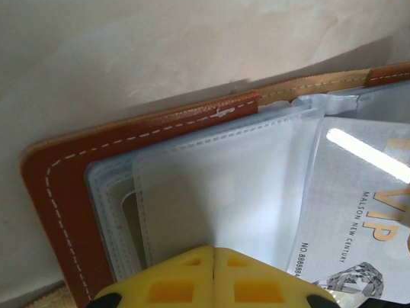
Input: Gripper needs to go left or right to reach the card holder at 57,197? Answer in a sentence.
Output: Compared with the jaws, the card holder at 57,197 is off to the left.
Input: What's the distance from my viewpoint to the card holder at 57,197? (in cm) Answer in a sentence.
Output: The picture puts the card holder at 57,197 at a depth of 6.1 cm.
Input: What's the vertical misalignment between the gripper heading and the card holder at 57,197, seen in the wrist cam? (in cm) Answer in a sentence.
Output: The gripper's vertical error to the card holder at 57,197, expressed in its own frame, is 3.7 cm up.
